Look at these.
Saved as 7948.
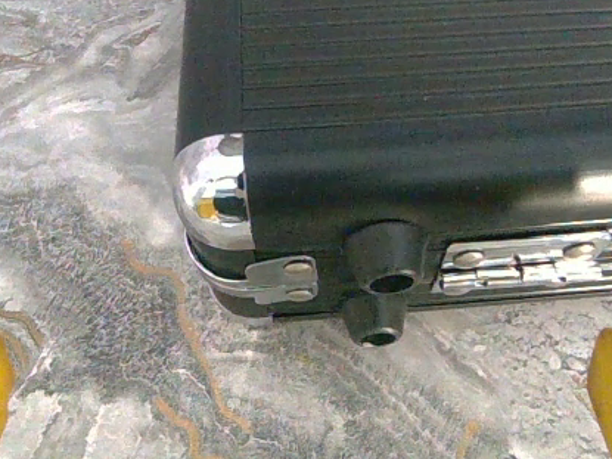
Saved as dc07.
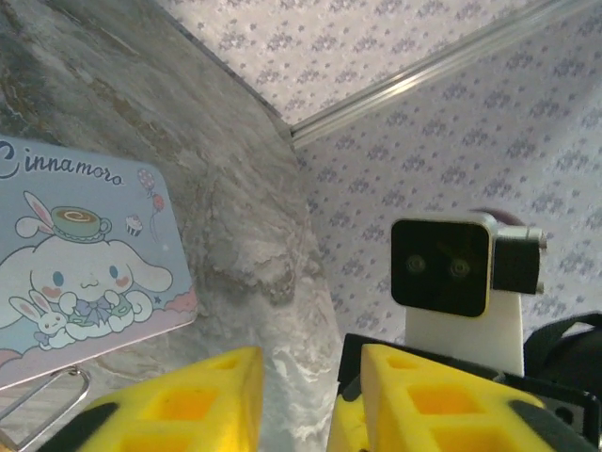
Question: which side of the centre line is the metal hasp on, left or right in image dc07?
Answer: Left.

